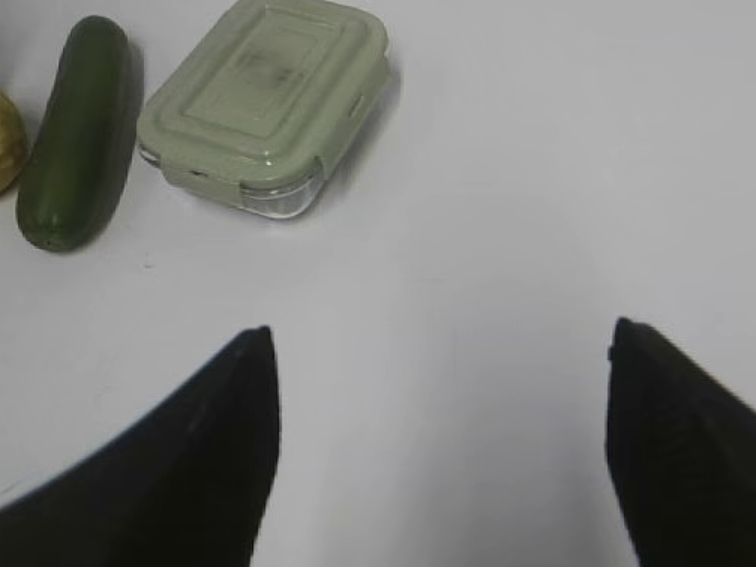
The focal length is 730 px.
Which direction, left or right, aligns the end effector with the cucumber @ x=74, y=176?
Left, judging by the image.
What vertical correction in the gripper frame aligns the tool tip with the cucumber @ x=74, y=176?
It's 7.0cm down in the gripper's frame.
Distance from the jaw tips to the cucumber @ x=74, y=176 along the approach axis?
That'd be 28.6cm.
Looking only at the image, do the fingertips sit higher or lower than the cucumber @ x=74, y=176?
The fingertips are lower in the image.
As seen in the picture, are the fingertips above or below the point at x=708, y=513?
In the picture, the fingertips are above the point at x=708, y=513.
